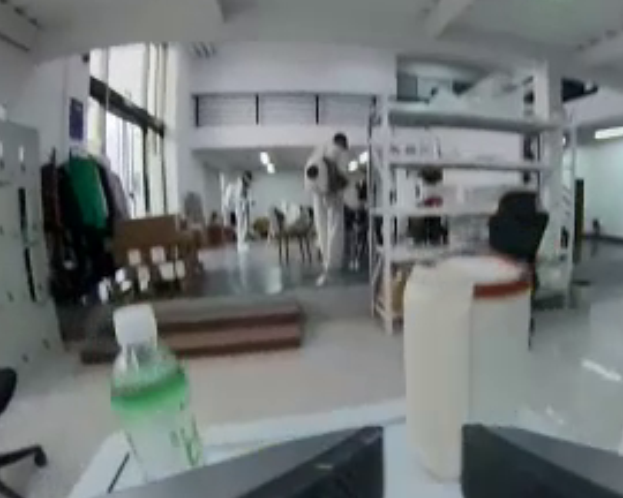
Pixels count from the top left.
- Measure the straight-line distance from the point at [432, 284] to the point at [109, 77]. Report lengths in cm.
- Around 635.1 cm, point to point.
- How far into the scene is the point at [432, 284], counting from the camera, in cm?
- Its depth is about 31.1 cm.
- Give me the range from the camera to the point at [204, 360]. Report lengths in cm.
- 270.0 cm.
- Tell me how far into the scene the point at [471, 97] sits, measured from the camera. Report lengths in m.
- The camera is 2.960 m from the point at [471, 97].
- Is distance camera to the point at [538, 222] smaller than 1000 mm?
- No
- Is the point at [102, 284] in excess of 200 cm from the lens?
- Yes
